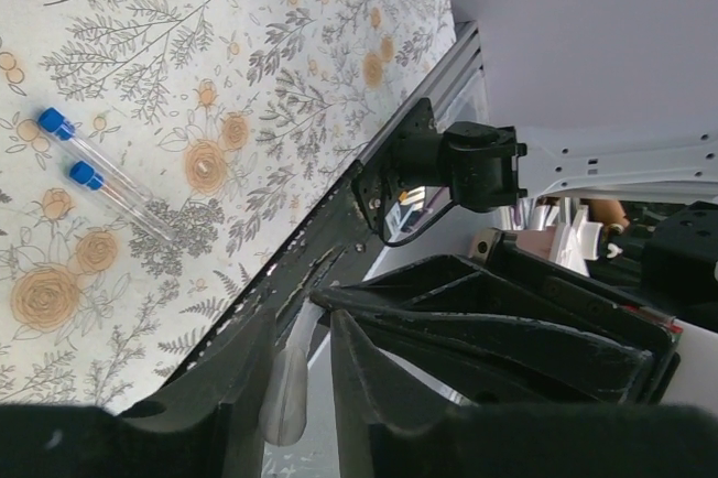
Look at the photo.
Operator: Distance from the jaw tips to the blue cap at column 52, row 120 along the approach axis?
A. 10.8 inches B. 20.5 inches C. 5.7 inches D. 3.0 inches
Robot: C.
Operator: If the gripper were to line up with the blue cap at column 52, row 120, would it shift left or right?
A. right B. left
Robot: B.
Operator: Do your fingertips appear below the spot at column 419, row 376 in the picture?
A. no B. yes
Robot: A.
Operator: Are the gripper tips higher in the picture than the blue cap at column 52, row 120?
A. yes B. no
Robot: B.
